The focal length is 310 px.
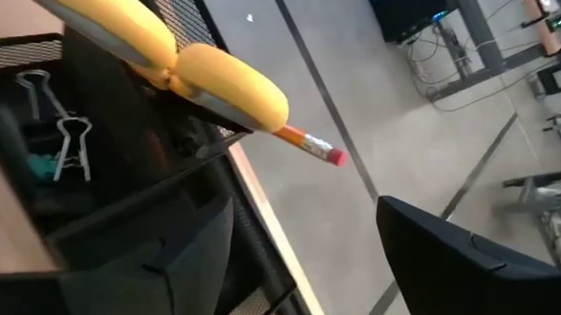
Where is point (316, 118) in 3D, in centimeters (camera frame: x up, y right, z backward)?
(20.5, 19.2, -163.6)

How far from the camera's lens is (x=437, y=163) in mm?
2317

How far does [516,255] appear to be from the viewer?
65 millimetres

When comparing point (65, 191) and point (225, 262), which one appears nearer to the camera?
point (225, 262)

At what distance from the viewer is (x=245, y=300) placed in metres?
0.234

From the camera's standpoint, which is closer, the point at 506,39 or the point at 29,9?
the point at 29,9

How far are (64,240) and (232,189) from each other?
0.375 feet

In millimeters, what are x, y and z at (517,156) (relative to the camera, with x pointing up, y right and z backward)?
(17, 2728, -3530)

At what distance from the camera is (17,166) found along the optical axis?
0.567 feet

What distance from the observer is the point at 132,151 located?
0.634ft

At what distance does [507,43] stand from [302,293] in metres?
2.671

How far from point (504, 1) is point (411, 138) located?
1.178 meters

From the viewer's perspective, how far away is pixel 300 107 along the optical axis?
1.587 metres

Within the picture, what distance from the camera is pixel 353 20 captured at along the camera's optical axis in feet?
7.071

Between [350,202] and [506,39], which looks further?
[506,39]

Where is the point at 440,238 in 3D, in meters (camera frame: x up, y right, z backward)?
(-0.019, 0.037, -0.072)

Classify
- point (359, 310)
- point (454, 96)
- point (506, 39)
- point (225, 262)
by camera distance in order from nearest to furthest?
point (225, 262), point (359, 310), point (506, 39), point (454, 96)

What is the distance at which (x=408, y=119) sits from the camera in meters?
2.237

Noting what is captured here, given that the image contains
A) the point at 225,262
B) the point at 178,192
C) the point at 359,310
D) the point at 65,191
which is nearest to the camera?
the point at 225,262

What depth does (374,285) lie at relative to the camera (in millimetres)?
1541

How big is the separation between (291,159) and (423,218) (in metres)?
1.347

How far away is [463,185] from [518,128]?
81.92 inches

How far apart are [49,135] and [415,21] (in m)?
2.523
